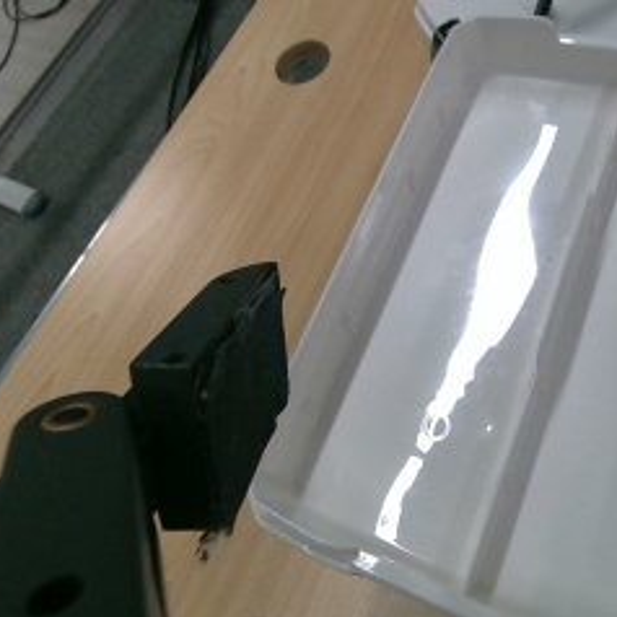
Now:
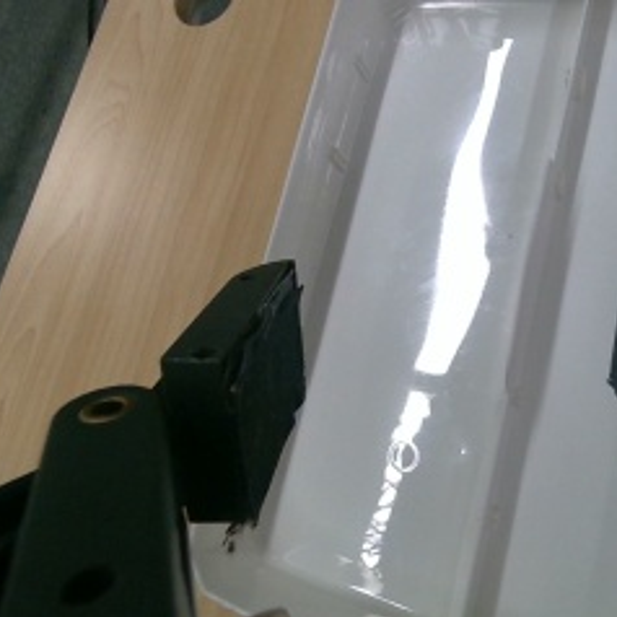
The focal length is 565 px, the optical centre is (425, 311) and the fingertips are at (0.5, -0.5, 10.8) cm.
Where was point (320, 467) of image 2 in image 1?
[359, 429]
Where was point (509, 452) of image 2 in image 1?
[529, 433]
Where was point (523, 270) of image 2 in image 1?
[558, 286]
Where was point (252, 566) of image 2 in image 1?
[290, 504]
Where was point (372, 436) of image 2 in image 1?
[409, 407]
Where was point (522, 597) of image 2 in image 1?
[528, 560]
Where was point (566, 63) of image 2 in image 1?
[609, 130]
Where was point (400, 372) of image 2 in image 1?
[441, 357]
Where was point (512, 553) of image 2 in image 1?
[521, 519]
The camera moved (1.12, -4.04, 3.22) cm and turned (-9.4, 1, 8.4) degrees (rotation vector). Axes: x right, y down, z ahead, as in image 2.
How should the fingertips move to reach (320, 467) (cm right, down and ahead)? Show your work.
Match in image 1: (359, 429)
Lens distortion: small
Without the rotation = (359, 429) rotated by (9.4, -1, -8.4) degrees = (361, 344)
Shift in y = 344 - 467 = -123 px
Pixels from centre = 344 - 311 = 33 px
Depth = (focal length * move down - pixels from centre * move ahead) / shift = (565 * (-4.04) - 33 * 3.22) / (-123) = (-2282.6 - 106.26) / (-123) = -2388.86 / (-123) = 19.4 cm
Right of the camera = (x - centre x) * depth / focal length = (320 - 425) * 19.4 / 565 = -3.6 cm
Down from the camera = (y - centre y) * depth / focal length = (467 - 311) * 19.4 / 565 = 5.4 cm
From the fingertips = (right, down, depth) - fingertips = (-3.6, 5.4, 19.4) - (0.5, -0.5, 10.8) = (-4.1, 5.9, 8.6) cm
Between the fingers? no
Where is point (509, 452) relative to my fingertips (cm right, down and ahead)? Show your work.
Match in image 1: (529, 433)
Lens distortion: small
Without the rotation = (529, 433) rotated by (9.4, -1, -8.4) degrees = (527, 323)
Shift in y = 323 - 452 = -129 px
Pixels from centre = 323 - 311 = 12 px
Depth = (focal length * move down - pixels from centre * move ahead) / shift = (565 * (-4.04) - 12 * 3.22) / (-129) = (-2282.6 - 38.64) / (-129) = -2321.24 / (-129) = 18.0 cm
Right of the camera = (x - centre x) * depth / focal length = (509 - 425) * 18.0 / 565 = 2.7 cm
Down from the camera = (y - centre y) * depth / focal length = (452 - 311) * 18.0 / 565 = 4.5 cm
From the fingertips = (right, down, depth) - fingertips = (2.7, 4.5, 18.0) - (0.5, -0.5, 10.8) = (2.2, 5.0, 7.2) cm
Between the fingers? no
